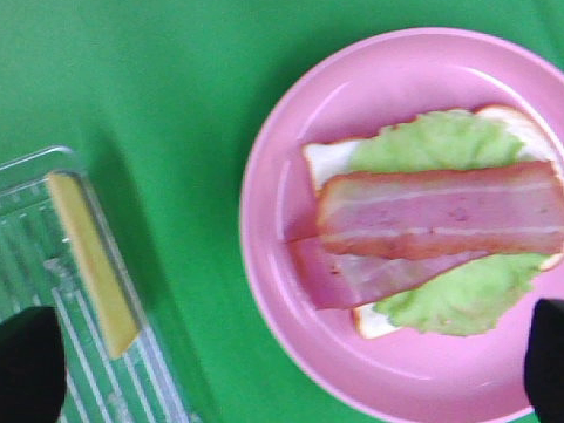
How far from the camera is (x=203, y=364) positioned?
12.91 inches

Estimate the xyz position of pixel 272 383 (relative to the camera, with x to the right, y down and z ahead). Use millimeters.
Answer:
(-5, 97, 330)

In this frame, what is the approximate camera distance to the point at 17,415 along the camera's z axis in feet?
0.341

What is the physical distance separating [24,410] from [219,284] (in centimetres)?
22.1

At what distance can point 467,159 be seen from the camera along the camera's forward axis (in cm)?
30.2

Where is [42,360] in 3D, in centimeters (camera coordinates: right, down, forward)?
(-4.5, 2.8, 11.2)

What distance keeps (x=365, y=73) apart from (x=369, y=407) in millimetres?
175

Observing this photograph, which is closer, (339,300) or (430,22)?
(339,300)

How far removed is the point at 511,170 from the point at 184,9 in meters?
0.197

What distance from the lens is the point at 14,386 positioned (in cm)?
10.3

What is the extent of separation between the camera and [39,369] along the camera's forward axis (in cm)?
11.2

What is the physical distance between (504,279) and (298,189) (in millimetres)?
119

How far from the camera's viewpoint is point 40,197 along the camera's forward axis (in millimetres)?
319

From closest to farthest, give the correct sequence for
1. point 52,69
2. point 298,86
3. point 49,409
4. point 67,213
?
point 49,409, point 67,213, point 298,86, point 52,69

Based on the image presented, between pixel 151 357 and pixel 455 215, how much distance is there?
182 millimetres

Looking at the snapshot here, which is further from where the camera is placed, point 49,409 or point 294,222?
point 294,222

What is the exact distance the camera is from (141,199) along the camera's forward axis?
1.060 feet

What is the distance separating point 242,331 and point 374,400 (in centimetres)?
8.1

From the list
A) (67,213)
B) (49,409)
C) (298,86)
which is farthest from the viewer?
(298,86)

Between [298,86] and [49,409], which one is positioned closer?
[49,409]

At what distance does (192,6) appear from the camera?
0.320 meters

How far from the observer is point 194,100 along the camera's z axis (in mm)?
322

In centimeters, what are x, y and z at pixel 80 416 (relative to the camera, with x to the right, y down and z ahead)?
(-11.0, 11.1, 32.4)
